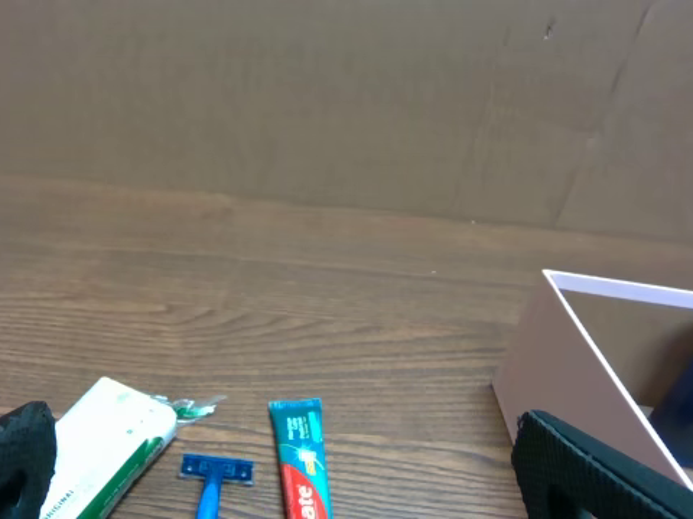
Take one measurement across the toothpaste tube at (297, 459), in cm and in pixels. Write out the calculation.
True size ≈ 2.7 cm
Edge pixels: (278, 462), (326, 457)
Size in pixels = √((326 - 278)² + (462 - 457)²) = 48 px
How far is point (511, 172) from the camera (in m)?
0.59
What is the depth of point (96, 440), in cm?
24.7
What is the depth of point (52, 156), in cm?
58.7
